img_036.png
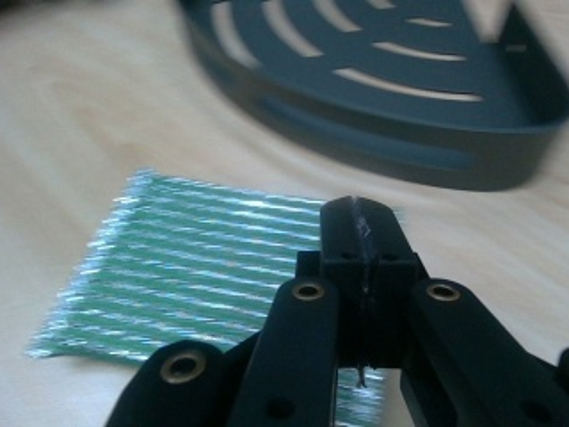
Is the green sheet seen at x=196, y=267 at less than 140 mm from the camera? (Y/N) N
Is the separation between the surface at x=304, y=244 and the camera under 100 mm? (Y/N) N
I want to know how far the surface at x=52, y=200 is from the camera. ~210 mm
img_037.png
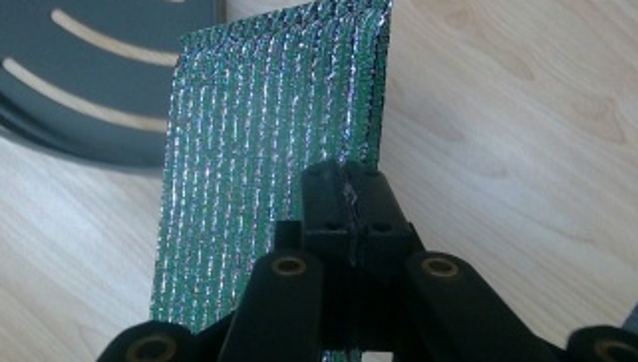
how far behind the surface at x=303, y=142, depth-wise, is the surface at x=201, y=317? ~27 mm
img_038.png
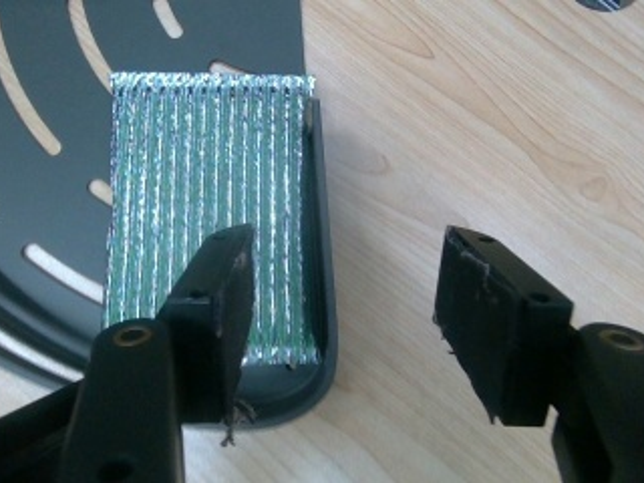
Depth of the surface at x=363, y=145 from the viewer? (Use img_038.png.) ~215 mm
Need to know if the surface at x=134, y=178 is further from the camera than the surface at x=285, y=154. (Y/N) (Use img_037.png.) Y
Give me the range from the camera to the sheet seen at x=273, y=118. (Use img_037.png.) ~145 mm
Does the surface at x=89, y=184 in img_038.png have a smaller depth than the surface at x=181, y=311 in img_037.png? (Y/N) N
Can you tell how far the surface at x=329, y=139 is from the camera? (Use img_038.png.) ~213 mm
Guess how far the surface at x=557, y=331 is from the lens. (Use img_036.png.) ~146 mm
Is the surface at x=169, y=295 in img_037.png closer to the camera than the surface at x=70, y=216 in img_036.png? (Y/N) Y
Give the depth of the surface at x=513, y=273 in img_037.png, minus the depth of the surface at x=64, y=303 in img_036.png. 84 mm
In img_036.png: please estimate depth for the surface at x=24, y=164 ~227 mm
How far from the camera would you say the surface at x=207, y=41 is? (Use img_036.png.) ~226 mm
